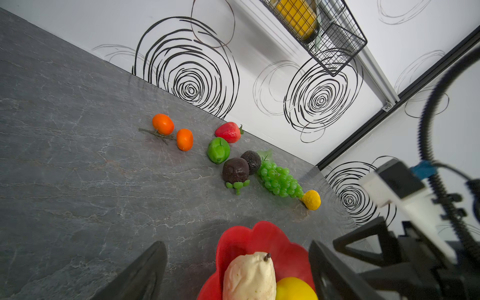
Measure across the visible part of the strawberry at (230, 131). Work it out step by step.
Physical size ≈ 6.7 cm
Opposite edges: (219, 126), (240, 137)
Apparent size = √((240 - 219)² + (137 - 126)²) = 24 px
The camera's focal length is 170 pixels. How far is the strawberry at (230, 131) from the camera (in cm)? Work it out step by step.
Depth = focal length · physical size / apparent size = 170 · 6.7 / 24 = 47.5 cm
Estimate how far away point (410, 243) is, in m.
0.178
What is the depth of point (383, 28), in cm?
53.8
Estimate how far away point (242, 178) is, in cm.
35.6
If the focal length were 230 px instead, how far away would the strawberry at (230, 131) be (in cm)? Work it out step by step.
Depth = focal length · physical size / apparent size = 230 · 6.7 / 24 = 64.2 cm
